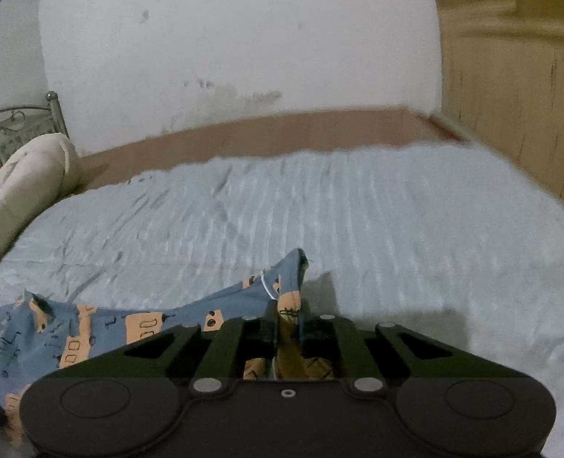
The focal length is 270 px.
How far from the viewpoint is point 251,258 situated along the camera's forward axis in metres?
0.276

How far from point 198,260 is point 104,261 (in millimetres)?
167

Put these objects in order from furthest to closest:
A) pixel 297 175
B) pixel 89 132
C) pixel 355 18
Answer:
pixel 89 132
pixel 355 18
pixel 297 175

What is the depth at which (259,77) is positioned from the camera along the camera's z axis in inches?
43.62

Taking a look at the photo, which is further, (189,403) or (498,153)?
(498,153)

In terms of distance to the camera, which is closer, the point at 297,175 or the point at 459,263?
the point at 459,263

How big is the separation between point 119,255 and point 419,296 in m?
0.362

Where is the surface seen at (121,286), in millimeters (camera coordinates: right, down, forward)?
(-185, 64, 272)

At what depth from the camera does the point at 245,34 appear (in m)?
0.990

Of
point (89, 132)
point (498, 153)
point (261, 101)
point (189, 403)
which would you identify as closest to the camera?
point (189, 403)

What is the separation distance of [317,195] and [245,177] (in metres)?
0.127

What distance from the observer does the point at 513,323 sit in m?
0.151

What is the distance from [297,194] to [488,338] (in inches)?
10.98

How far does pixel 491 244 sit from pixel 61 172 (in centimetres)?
114.7

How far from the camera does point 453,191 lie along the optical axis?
0.982 ft

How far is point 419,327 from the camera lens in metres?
0.179

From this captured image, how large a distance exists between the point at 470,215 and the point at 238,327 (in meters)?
0.288

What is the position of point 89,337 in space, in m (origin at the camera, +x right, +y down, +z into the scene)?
(-0.172, 0.094, 0.186)

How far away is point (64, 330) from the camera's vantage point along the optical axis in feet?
0.652

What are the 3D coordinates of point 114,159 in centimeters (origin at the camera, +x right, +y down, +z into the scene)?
(-82.1, -34.4, 113.2)

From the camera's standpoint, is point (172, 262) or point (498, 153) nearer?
point (172, 262)

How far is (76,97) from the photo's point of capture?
1.238 m

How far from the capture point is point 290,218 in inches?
12.60
